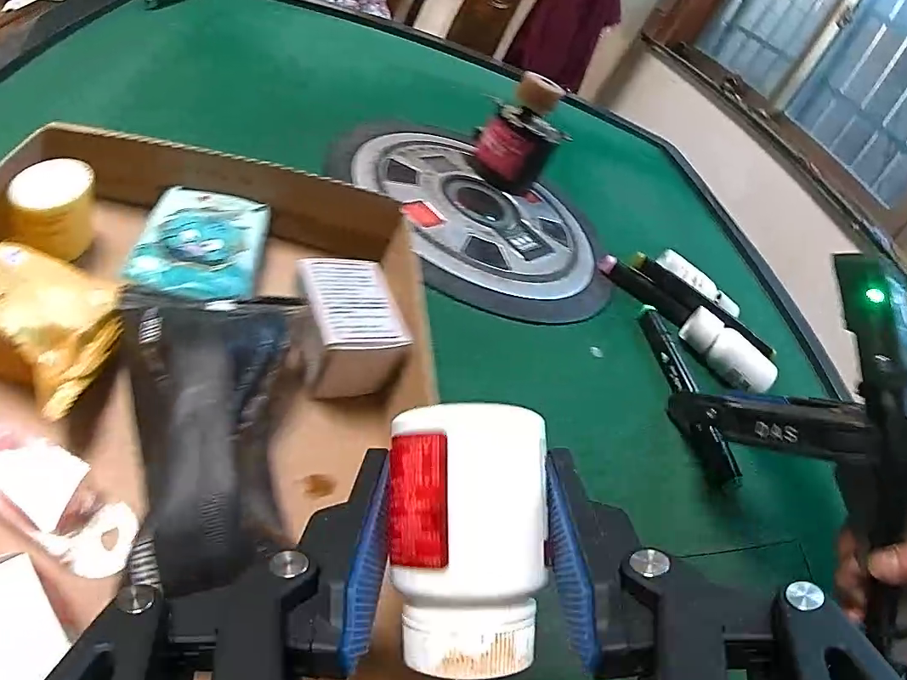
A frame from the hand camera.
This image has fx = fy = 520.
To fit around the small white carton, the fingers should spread four centimetres.
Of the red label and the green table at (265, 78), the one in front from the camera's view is the red label.
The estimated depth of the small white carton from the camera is nineteen centimetres.
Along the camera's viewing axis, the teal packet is nineteen centimetres out.
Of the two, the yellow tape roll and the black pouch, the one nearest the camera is the black pouch.
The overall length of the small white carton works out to six centimetres.
